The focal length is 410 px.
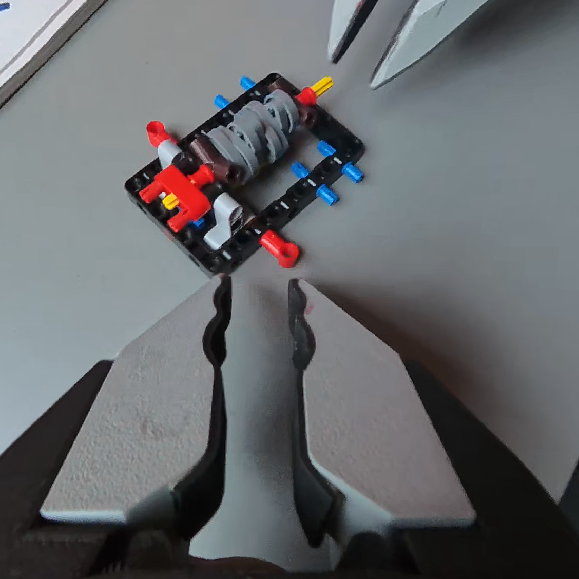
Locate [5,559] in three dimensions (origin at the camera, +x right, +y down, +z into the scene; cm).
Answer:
(-4.0, 3.8, 5.3)

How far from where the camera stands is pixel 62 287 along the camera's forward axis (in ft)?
0.53

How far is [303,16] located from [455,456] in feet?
0.72

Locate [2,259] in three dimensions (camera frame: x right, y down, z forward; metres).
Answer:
(-0.119, -0.011, 0.164)

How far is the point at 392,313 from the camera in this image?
0.549ft

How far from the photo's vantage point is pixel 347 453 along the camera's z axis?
72 mm

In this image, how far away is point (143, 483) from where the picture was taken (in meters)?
0.06

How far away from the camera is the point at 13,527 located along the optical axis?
0.06 m

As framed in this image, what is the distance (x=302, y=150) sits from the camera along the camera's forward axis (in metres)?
0.19

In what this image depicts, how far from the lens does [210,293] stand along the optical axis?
11.8cm

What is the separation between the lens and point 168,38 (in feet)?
0.68

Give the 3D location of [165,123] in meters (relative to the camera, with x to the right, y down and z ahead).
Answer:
(-0.058, -0.074, 0.191)

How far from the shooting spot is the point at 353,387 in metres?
0.09
